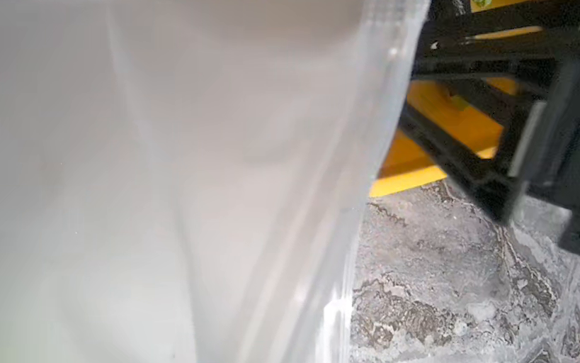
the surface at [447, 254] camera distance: 38.0 centimetres
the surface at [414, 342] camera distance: 35.8 centimetres
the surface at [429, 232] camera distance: 36.6 centimetres
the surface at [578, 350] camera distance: 51.9 centimetres
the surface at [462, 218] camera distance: 39.0 centimetres
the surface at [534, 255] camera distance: 46.0 centimetres
